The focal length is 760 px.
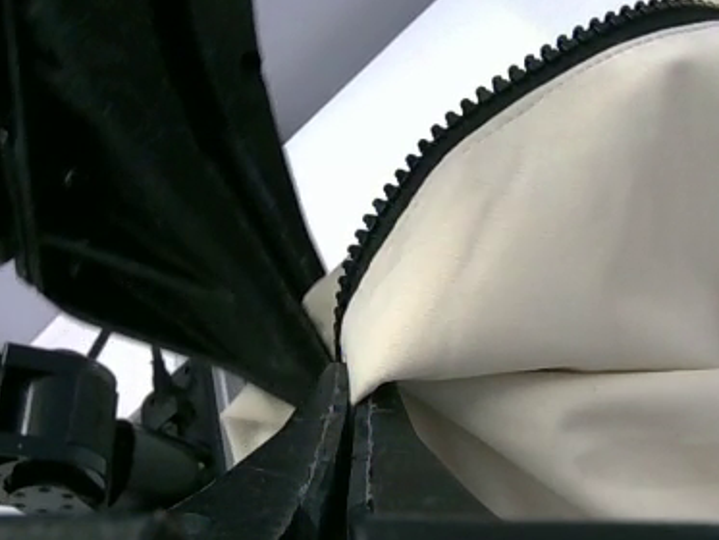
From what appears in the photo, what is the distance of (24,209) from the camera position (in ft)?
0.58

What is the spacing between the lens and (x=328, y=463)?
95mm

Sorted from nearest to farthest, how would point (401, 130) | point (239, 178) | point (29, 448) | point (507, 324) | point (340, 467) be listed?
1. point (340, 467)
2. point (507, 324)
3. point (239, 178)
4. point (29, 448)
5. point (401, 130)

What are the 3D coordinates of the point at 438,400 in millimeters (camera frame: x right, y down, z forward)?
(14, 23, 135)

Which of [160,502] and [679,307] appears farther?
[160,502]

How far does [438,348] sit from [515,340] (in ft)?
0.05

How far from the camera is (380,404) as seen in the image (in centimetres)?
11.9

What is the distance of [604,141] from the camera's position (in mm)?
129

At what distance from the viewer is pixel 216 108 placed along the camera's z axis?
0.555 ft

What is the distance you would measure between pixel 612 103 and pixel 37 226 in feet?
0.42

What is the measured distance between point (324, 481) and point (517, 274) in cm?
5.3

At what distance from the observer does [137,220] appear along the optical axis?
0.579 feet

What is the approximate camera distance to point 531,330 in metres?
0.13

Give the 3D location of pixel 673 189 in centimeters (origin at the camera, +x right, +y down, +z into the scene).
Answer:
(5.7, -1.4, 13.4)

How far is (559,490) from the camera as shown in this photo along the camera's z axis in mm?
135

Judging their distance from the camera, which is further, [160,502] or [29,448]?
[160,502]

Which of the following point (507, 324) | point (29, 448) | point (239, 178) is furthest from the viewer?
point (29, 448)

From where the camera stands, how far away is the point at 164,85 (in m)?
0.16

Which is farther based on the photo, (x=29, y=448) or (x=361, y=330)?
(x=29, y=448)

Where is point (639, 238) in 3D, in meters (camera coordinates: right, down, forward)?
(0.050, -0.006, 0.133)

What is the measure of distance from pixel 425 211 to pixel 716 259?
2.33 inches
